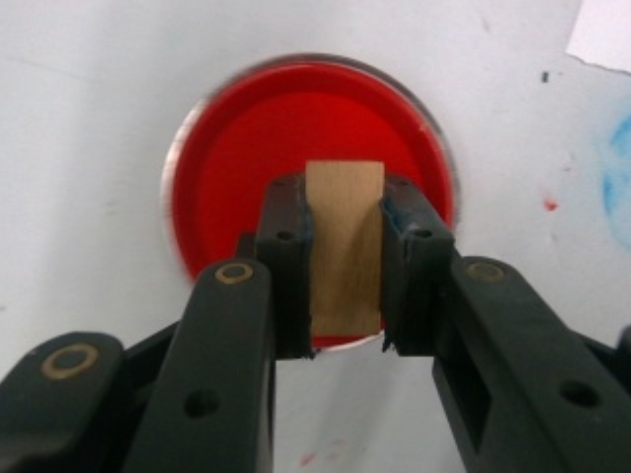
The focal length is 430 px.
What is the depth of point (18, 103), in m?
0.13
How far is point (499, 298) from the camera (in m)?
0.07
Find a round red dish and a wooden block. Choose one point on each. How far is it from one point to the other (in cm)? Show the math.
Round red dish: pixel (314, 107), depth ≈ 11.1 cm
Wooden block: pixel (346, 182), depth ≈ 8.9 cm
Gap across the image ≈ 2.3 cm
Depth gap = 11.1 − 8.9 = 2.2 cm
Total distance = √(gap across the image² + depth gap²) = √(2.3² + 2.2²) = 3.2 cm
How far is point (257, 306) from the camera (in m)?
0.07
